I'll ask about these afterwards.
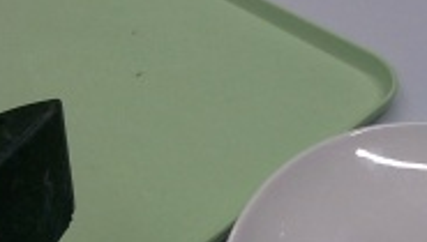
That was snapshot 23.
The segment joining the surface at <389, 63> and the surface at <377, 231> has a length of 11.7 cm.
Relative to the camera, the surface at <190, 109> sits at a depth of 27.6 cm.
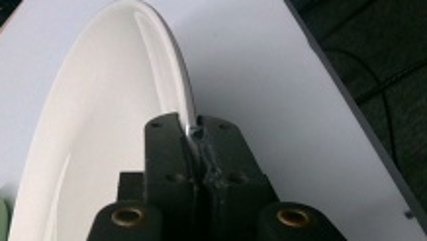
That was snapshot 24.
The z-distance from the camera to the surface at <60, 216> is 21.7 cm.
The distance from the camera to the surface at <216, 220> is 7.8 cm.
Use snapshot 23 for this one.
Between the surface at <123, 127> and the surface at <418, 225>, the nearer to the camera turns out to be the surface at <418, 225>.
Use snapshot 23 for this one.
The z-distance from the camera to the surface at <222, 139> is 25.6 cm.
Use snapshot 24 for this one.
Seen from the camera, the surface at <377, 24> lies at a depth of 97.8 cm.
